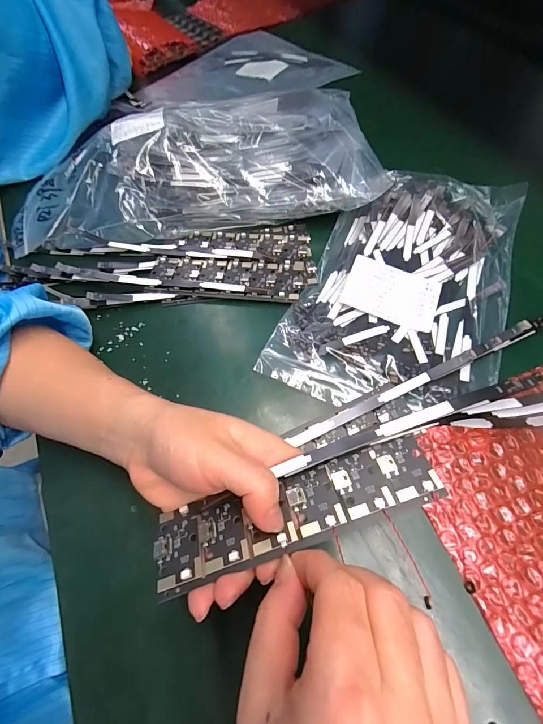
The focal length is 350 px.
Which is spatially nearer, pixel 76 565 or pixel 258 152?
pixel 76 565

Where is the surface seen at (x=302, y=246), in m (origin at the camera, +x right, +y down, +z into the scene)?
(0.028, -0.104, 0.312)

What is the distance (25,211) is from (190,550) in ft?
1.13

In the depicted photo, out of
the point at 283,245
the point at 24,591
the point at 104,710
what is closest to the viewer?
the point at 104,710

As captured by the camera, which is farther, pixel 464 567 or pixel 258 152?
pixel 258 152

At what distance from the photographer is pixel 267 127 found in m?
0.32

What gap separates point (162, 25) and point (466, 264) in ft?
1.96

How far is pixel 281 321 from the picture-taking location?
269 mm

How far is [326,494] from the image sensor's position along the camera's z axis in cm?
16.0

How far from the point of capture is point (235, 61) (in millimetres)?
505

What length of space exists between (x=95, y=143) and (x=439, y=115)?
49.1 cm

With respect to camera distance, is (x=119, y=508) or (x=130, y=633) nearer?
(x=130, y=633)

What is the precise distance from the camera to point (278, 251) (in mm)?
310

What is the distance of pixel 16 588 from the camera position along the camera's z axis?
0.651 ft

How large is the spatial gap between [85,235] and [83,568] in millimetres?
273

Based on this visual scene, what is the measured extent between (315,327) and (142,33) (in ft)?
1.84

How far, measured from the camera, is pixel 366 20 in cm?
65.0

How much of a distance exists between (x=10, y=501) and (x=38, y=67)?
0.41 m

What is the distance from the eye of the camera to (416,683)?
0.10 meters

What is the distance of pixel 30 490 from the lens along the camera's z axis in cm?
23.3

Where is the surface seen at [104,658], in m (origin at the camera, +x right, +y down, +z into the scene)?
(-0.087, 0.154, 0.181)

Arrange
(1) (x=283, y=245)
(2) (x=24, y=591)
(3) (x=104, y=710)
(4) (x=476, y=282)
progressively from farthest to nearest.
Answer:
(1) (x=283, y=245), (4) (x=476, y=282), (2) (x=24, y=591), (3) (x=104, y=710)

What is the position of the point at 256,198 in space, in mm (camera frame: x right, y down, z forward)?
(-13, -146, 311)
